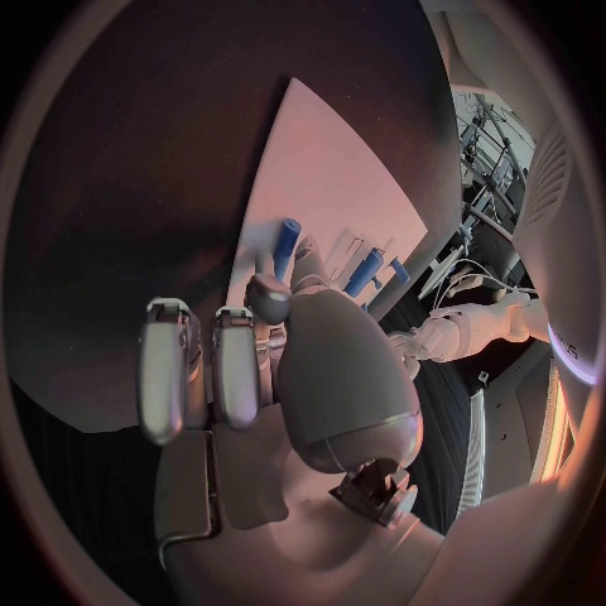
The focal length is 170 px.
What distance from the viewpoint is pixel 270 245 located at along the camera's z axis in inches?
5.26

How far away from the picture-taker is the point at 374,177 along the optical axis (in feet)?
0.441

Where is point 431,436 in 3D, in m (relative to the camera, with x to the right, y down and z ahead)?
(1.152, 0.930, 1.029)

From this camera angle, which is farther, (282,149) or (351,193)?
(351,193)

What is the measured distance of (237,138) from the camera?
0.240 feet

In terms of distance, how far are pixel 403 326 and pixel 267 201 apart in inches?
74.41

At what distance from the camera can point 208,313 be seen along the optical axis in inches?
6.08

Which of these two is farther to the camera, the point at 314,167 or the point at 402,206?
the point at 402,206

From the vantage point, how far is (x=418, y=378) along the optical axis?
1.317 metres

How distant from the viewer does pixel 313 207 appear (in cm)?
12.9

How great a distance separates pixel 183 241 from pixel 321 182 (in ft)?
0.341

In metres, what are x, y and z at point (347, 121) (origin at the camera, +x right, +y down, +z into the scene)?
(0.035, -0.101, 0.090)

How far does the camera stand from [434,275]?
1.337 m

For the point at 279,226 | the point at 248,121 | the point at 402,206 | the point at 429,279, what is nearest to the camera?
the point at 248,121

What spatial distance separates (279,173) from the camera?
97mm

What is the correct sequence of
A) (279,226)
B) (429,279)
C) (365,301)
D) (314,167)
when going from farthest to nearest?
(429,279) → (365,301) → (279,226) → (314,167)

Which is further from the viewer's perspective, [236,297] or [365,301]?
[365,301]

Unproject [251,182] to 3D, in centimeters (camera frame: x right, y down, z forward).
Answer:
(-2.9, -6.1, 9.5)

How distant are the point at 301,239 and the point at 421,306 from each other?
2.259 meters

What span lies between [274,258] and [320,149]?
0.241ft

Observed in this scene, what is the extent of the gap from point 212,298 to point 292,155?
0.116 meters

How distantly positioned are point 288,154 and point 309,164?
0.018m

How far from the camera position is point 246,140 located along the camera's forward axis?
7.6cm
